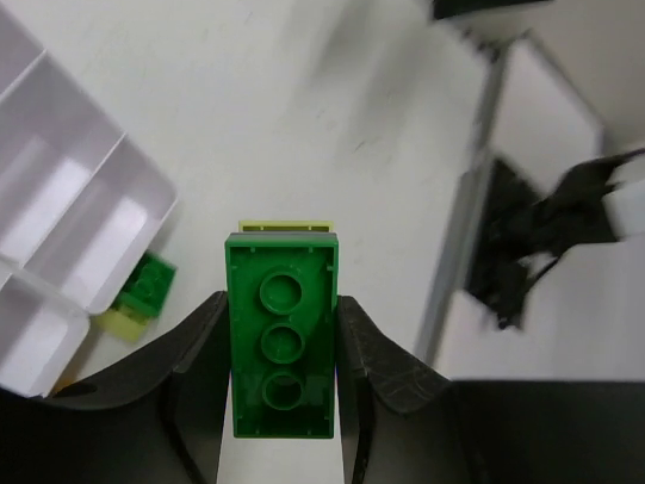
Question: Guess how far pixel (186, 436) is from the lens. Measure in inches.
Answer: Around 3.4 inches.

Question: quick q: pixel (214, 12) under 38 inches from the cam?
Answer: Yep.

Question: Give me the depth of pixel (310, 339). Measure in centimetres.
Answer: It's roughly 13.9 centimetres from the lens.

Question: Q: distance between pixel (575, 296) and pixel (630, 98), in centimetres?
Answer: About 31.3 centimetres apart.

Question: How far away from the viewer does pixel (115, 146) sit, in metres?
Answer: Pixel (115, 146) sits about 0.257 metres away.

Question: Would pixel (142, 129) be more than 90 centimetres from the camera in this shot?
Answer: Nope.

